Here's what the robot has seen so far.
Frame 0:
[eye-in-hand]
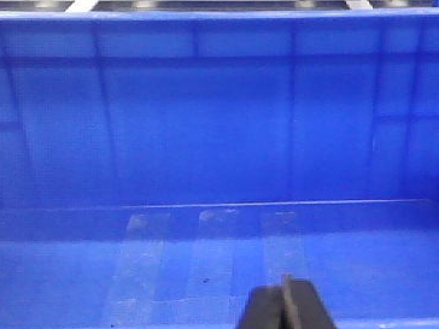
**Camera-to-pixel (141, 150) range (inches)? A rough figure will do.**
17 in

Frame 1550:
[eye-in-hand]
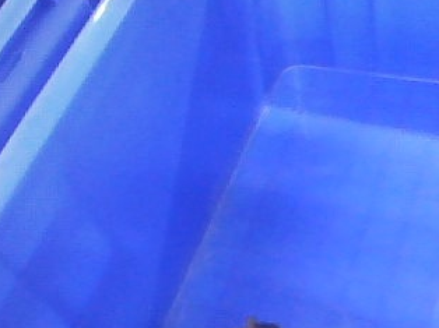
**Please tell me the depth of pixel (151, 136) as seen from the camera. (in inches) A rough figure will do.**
13 in

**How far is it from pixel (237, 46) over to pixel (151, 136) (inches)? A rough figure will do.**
4 in

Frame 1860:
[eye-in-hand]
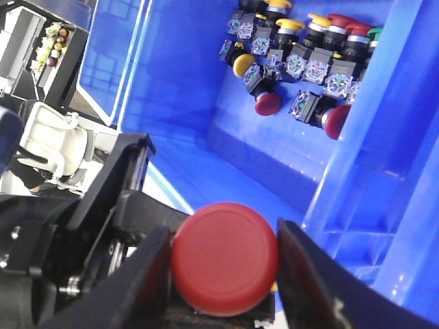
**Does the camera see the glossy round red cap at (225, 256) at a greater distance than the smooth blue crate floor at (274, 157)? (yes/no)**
no

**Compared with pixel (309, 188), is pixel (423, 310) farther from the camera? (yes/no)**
no

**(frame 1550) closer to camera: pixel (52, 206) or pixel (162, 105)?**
pixel (52, 206)

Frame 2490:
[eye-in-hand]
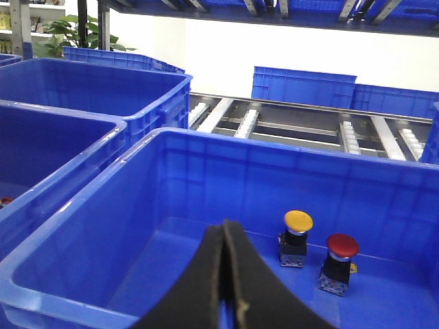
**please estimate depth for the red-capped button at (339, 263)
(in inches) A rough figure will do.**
15 in

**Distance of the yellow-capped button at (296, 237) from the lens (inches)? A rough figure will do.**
17 in

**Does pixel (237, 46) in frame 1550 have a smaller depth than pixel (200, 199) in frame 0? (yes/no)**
yes

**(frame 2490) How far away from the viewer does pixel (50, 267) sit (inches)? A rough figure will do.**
11 in

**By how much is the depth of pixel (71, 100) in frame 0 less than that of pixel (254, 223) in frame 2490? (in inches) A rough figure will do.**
3 in

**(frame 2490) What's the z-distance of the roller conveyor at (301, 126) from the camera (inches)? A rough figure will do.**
39 in

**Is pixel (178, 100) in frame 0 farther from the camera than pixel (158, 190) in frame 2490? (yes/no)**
no

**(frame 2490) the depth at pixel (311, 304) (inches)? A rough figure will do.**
16 in

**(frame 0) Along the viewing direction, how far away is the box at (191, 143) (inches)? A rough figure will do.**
17 in

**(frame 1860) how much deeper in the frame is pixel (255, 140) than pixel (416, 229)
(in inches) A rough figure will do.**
13 in

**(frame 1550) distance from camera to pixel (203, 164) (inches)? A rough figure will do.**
15 in

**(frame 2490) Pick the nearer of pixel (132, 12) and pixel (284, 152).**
pixel (284, 152)

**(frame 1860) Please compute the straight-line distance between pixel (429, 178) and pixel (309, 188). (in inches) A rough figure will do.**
9 in

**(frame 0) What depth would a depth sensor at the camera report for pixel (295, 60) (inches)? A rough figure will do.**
16 in

